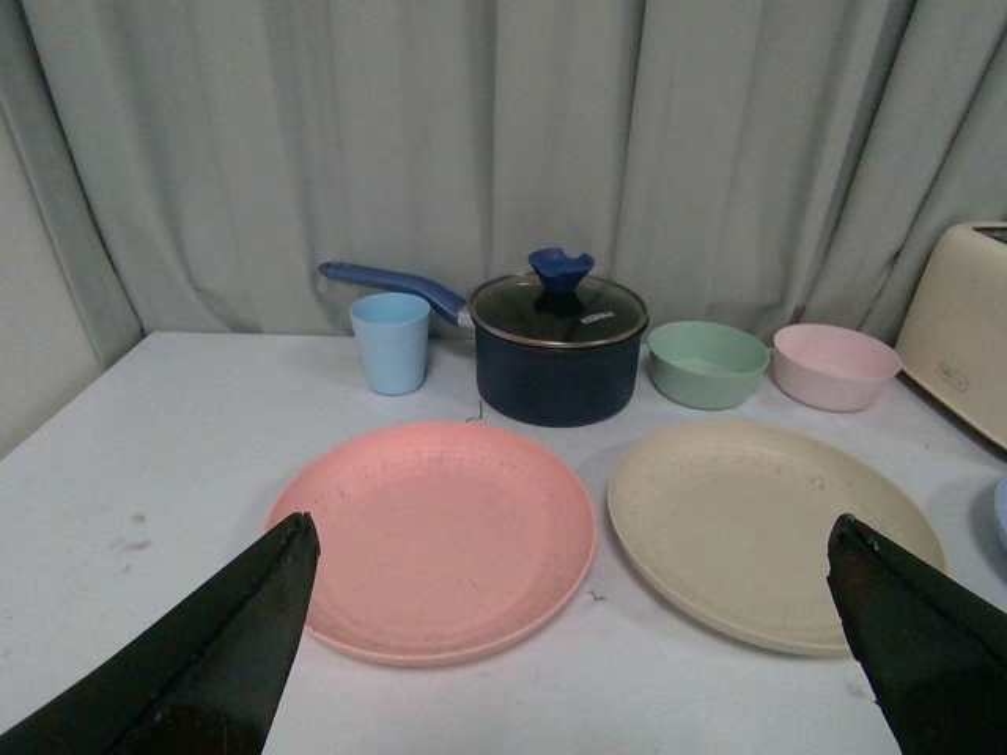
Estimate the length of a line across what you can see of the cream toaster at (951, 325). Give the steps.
Actual size ≈ 17.8 cm
Edges: (951, 228), (951, 409)
Size in the image = 409 - 228 = 181 px
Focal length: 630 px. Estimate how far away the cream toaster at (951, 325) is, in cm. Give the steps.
Distance = focal length · actual size / size in the image = 630 · 17.8 / 181 = 62.0 cm
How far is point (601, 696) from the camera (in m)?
0.35
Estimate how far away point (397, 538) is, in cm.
44.9
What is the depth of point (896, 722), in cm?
8.5
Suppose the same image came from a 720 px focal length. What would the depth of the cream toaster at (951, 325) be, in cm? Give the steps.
Distance = focal length · actual size / size in the image = 720 · 17.8 / 181 = 70.8 cm
